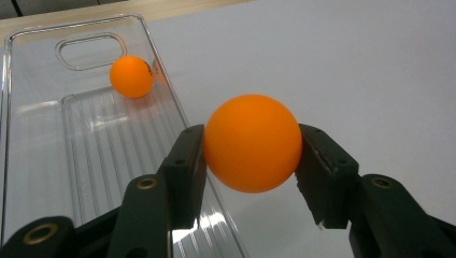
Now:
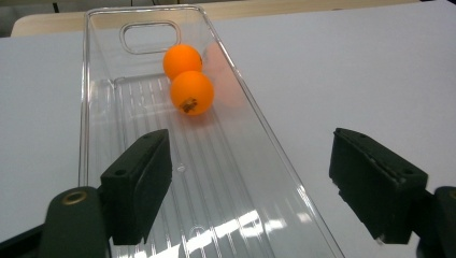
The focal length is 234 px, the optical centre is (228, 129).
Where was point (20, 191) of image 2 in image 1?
out of view
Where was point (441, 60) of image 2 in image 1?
[404, 40]
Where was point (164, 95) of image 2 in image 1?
[117, 107]
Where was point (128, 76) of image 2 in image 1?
[77, 93]
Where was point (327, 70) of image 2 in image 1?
[289, 63]
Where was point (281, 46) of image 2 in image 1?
[241, 41]
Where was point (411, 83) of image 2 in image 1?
[373, 69]
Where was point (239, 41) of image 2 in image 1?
[196, 39]
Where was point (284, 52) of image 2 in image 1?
[244, 46]
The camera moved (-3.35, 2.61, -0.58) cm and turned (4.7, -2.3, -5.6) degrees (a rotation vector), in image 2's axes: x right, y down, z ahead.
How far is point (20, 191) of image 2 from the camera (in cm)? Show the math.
In image 1: out of view, so can't triangulate
Estimated depth ≈ 17.6 cm
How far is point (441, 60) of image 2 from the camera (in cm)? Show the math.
In image 1: (404, 40)
Lens distortion: small
Without the rotation = (404, 40) rotated by (-4.7, 2.3, 5.6) degrees = (422, 77)
Disparity in x = 422 − 441 = -19 px
Pixels from centre = 422 − 228 = 194 px
Depth = (focal length × move right − pixels from centre × move ahead) ÷ disparity = (234 × (-3.35) − 194 × (-0.58)) ÷ (-19) = (-783.9 − (-112.52)) ÷ (-19) = -671.38 ÷ (-19) = 35.3 cm
